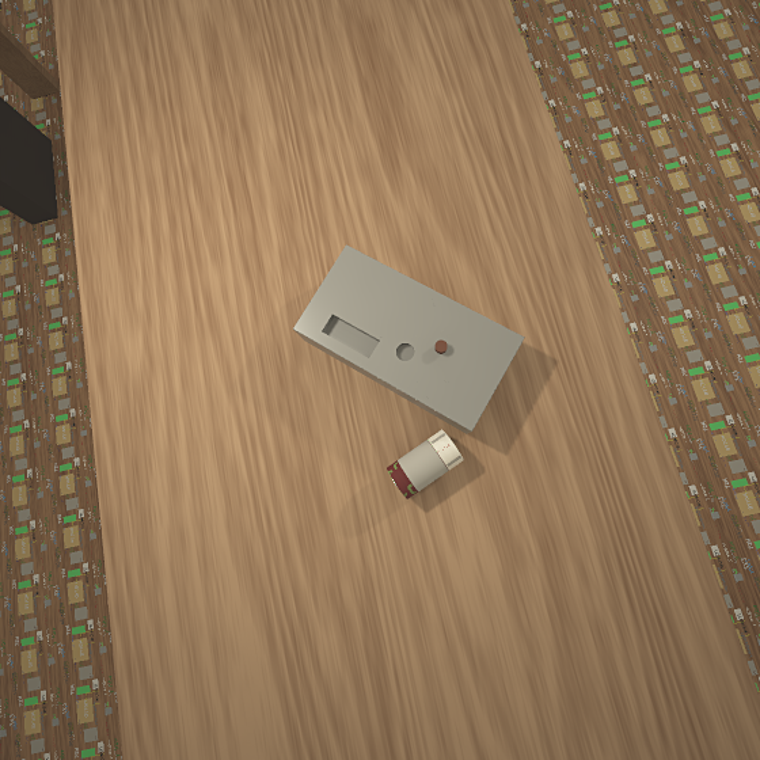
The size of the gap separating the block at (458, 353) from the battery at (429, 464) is 1 cm.
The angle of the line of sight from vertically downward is 11 deg.
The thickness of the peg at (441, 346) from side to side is 1 cm.
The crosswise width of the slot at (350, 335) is 2 cm.
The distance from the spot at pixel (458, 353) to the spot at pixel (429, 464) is 10 cm.
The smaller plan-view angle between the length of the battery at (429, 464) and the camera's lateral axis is 34 deg.
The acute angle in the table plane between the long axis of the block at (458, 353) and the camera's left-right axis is 31 deg.
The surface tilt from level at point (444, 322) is 0 deg.
